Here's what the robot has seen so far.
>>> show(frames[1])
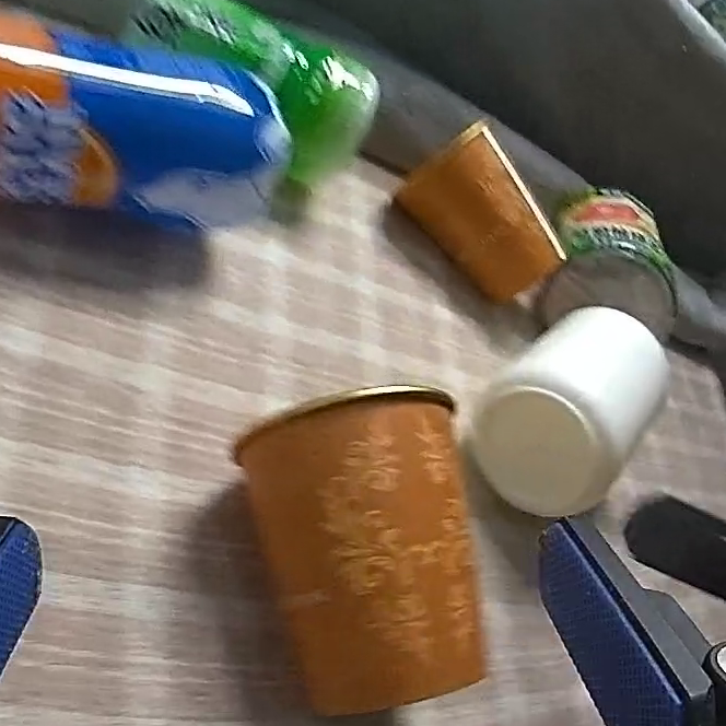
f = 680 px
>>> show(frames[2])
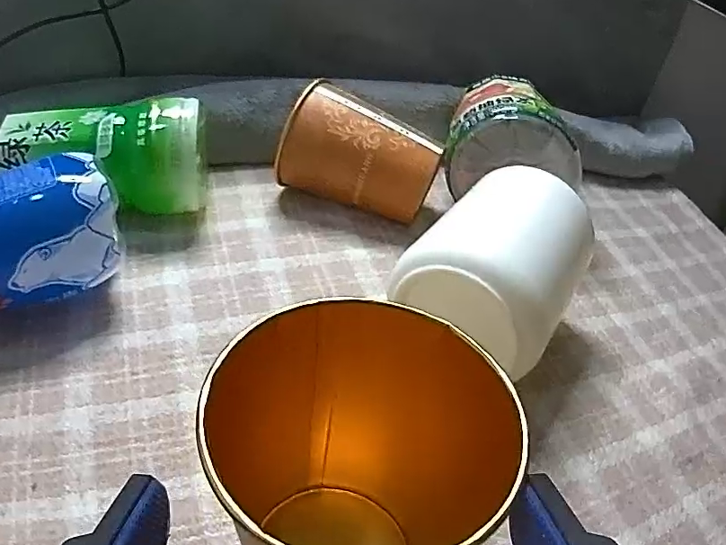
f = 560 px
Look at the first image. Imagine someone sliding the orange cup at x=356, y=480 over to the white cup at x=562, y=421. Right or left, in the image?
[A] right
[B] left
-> A
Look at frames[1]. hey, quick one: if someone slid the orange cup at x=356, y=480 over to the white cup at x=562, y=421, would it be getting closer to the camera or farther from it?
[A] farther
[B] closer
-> A
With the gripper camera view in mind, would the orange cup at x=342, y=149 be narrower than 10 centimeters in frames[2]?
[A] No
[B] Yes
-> B
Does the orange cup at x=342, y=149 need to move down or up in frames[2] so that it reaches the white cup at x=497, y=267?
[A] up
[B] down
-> B
